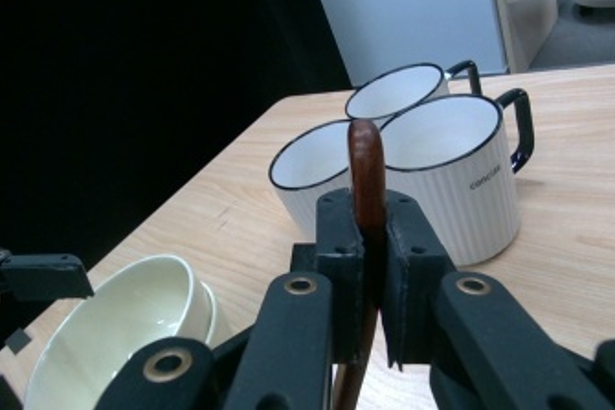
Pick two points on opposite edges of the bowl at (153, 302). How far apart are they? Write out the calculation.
Actual size: about 12.4 cm
Edges: (28, 384), (206, 286)
Size in the image = sqrt((206 - 28)^2 + (384 - 286)^2) = 203 px
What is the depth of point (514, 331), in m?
0.059
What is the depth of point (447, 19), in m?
1.508
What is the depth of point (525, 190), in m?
0.319
